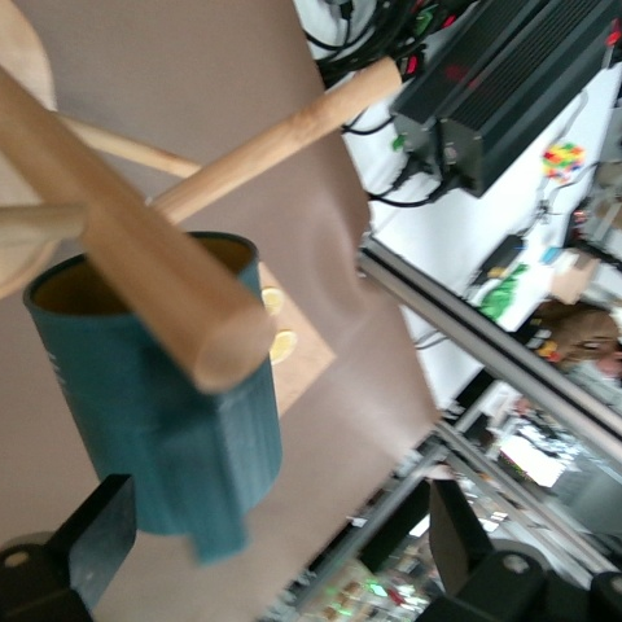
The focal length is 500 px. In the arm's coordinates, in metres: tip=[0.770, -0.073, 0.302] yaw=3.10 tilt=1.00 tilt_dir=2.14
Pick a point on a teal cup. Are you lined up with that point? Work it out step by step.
Teal cup: at (200, 452)
Spot straight below the gripper: (253, 472)
Error right in the image ~ -0.013 m
Error up in the image ~ 0.018 m
Image right, in the arm's axes = (cos(yaw), sin(yaw)) = (cos(3.10), sin(3.10)) = (-0.999, 0.042)
Image up, in the arm's axes = (-sin(yaw), cos(yaw)) = (-0.042, -0.999)
Move = error right * image right + error up * image up = -0.013 * (-0.999, 0.042) + 0.018 * (-0.042, -0.999) = (0.012, -0.019) m
Target = tip + move = (0.770, -0.073) + (0.012, -0.019) = (0.782, -0.092) m
Distance to move = sqrt(0.012**2 + (-0.019)**2) = 0.022 m
Lined up (within 0.02 m)? 0.022 >= 0.02, so no
